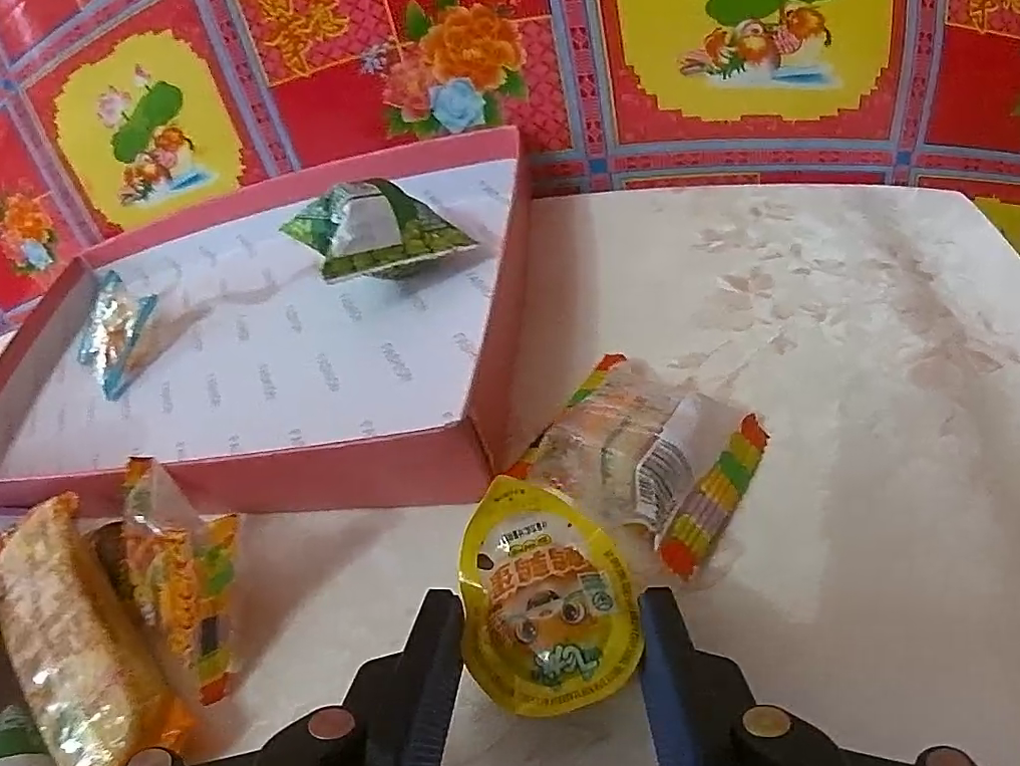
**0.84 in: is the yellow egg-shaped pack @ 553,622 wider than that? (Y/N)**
Y

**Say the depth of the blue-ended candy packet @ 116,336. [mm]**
About 229 mm.

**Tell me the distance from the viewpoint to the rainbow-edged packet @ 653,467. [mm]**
135 mm from the camera.

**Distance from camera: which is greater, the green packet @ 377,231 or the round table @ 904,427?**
It would be the green packet.

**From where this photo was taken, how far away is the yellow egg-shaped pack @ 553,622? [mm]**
I'd say 111 mm.

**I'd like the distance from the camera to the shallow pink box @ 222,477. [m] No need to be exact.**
It's 0.15 m away.

